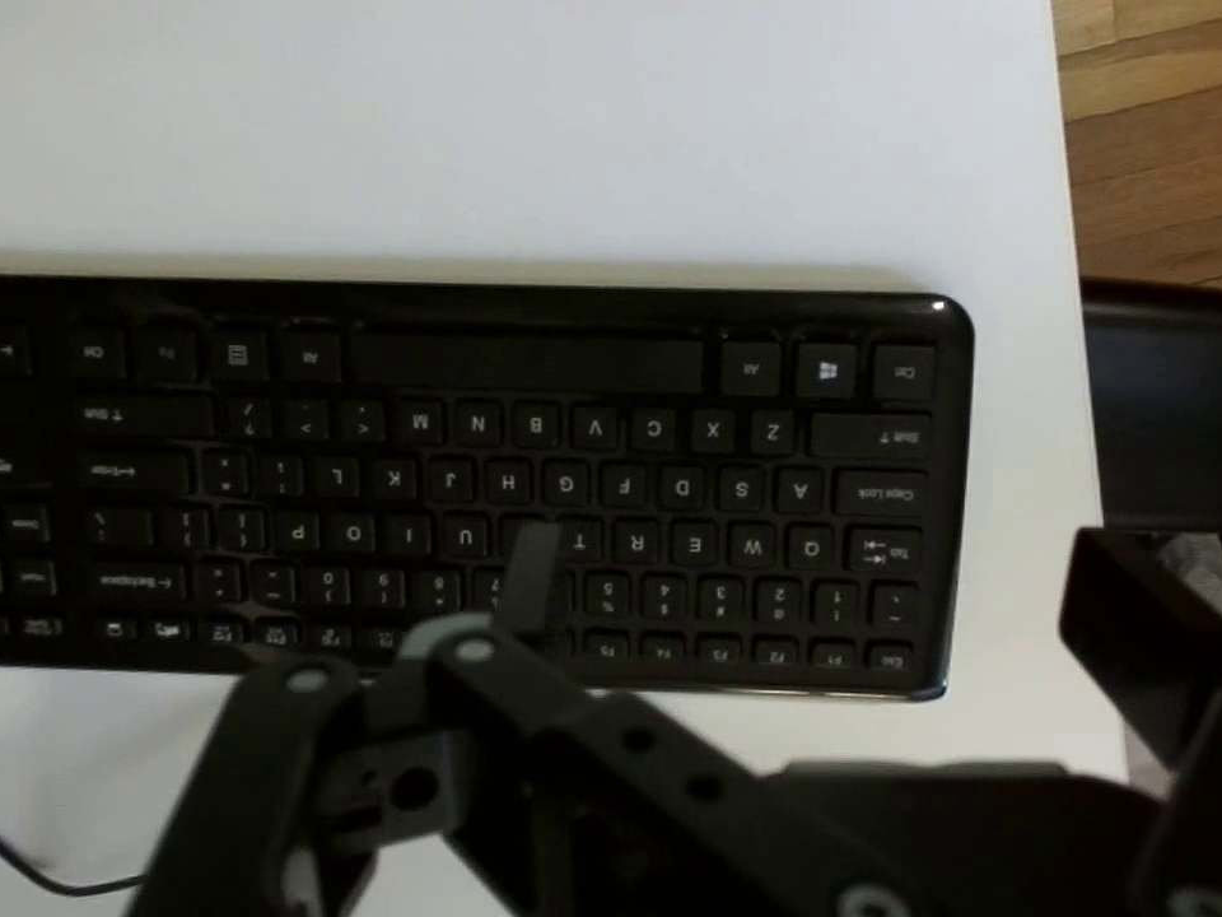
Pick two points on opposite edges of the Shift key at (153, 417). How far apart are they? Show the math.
Real size ≈ 4.7 cm
Edge pixels: (74, 417), (213, 417)
Size in pixels = 213 - 74 = 139 px
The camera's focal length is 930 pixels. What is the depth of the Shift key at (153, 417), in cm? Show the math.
Depth = focal length · real size / size in pixels = 930 · 4.7 / 139 = 31.4 cm
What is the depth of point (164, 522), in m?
0.315
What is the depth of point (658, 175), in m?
0.295
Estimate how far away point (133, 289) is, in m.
0.302
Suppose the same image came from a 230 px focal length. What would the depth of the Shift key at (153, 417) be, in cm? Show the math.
Depth = focal length · real size / size in pixels = 230 · 4.7 / 139 = 7.8 cm
